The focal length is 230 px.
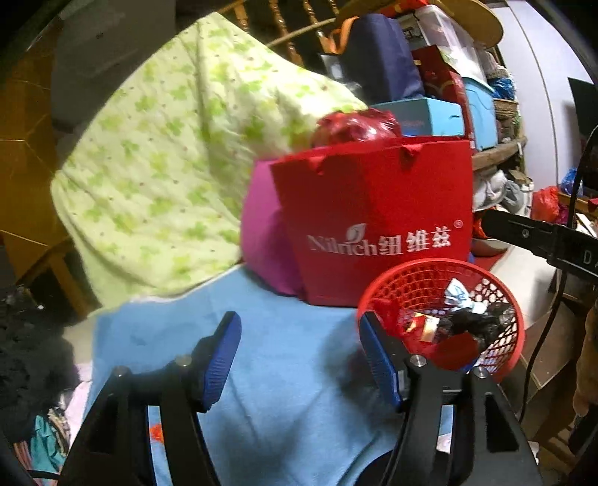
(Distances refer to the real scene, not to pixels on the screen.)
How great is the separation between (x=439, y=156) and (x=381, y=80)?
1.627 feet

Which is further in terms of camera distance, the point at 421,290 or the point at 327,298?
the point at 327,298

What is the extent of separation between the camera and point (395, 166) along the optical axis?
10.89 inches

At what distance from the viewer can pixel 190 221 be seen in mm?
975

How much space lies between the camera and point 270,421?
29.7cm

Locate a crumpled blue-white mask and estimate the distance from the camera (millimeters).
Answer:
[458, 295], 302 millimeters

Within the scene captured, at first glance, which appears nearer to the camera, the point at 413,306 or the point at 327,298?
the point at 413,306

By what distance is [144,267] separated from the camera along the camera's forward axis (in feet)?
2.740

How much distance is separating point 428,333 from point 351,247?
189mm

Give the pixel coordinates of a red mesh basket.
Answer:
(501, 296)

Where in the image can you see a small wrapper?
(426, 325)

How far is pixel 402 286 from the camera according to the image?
0.355 meters

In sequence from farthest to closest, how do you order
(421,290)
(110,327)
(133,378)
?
(110,327), (421,290), (133,378)

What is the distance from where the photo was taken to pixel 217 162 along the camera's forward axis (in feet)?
2.925

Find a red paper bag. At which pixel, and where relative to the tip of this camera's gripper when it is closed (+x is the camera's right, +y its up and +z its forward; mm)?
[374, 224], offset (116, 83, 204)

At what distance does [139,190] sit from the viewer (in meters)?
0.870

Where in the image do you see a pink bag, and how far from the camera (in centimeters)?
(262, 239), 58.6 centimeters

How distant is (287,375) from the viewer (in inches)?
14.89

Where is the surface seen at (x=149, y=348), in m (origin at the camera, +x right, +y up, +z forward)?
(-0.448, -0.275, 0.545)

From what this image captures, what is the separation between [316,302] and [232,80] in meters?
0.893

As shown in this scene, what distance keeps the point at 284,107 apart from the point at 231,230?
584 mm

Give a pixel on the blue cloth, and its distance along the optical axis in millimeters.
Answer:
(292,374), 379 millimeters

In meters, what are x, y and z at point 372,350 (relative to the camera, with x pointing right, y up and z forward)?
(0.034, -0.043, 0.095)
